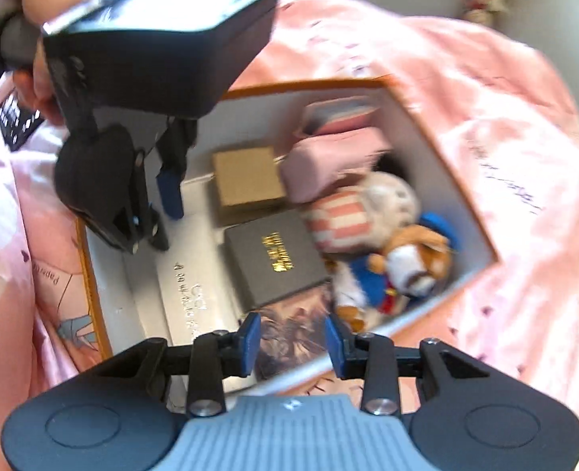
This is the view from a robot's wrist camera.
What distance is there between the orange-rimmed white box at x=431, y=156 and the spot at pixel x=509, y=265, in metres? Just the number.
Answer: 0.188
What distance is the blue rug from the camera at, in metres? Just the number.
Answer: not in view
